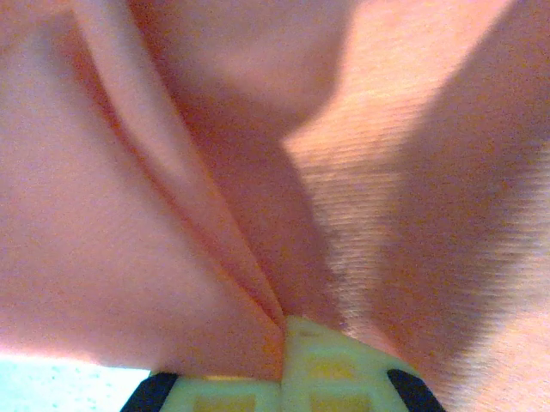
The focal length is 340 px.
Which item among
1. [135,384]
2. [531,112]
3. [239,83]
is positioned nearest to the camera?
[531,112]

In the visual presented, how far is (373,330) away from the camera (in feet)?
0.36

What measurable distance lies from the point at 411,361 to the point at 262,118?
0.09 metres

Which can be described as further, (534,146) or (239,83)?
(239,83)

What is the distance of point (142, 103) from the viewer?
9.9 cm

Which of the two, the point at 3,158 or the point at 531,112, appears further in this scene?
the point at 3,158

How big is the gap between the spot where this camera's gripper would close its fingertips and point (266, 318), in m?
0.01

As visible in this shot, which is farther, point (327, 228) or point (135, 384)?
point (135, 384)

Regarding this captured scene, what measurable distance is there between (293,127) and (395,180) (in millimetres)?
34

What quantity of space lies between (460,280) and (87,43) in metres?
0.13

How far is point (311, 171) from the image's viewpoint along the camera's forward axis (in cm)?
10.6

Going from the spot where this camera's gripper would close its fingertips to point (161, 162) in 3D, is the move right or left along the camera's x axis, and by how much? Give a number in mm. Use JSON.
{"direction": "left", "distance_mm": 34}

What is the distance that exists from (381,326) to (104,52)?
0.12m

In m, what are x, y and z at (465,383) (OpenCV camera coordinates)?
(0.057, 0.053, 0.101)

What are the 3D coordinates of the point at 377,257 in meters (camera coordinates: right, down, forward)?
(0.031, 0.015, 0.104)

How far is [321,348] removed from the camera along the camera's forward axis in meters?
0.07

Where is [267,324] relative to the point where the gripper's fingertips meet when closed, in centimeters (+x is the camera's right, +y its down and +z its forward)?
(-0.4, -0.6, -0.8)

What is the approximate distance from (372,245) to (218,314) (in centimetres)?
5.2

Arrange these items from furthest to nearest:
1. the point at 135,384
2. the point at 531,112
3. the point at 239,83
the point at 135,384, the point at 239,83, the point at 531,112

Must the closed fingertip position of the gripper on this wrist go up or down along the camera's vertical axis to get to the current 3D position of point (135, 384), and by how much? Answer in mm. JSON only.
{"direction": "down", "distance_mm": 53}

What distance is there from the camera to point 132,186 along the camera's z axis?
9.5 cm

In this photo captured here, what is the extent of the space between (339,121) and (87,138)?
0.08 metres

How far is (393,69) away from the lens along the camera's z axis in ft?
0.29

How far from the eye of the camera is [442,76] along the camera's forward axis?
0.291 feet

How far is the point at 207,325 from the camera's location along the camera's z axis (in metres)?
0.08

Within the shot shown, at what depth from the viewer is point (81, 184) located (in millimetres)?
100

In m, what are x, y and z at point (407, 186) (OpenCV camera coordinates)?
(0.038, -0.007, 0.097)
